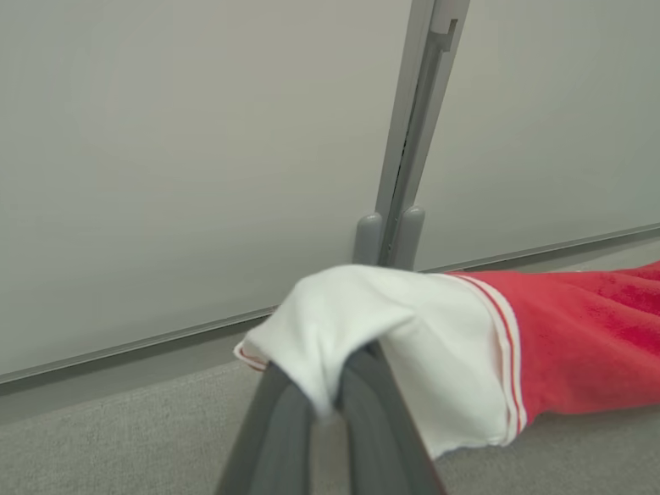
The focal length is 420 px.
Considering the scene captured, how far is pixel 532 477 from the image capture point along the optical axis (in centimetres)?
23.8

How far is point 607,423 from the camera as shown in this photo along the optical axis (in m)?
0.267

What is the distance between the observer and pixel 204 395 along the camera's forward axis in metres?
0.275

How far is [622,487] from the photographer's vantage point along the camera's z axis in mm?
235

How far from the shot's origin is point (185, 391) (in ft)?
0.910

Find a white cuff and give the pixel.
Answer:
(429, 319)

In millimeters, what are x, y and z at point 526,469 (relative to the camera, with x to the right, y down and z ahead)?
(119, 135, 242)

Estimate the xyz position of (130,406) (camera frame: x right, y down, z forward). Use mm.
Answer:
(-132, 105, 268)

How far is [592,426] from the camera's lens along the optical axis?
0.265 meters

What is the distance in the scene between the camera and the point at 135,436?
25.0 cm

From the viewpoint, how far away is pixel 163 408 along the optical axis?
266mm

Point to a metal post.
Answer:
(420, 91)
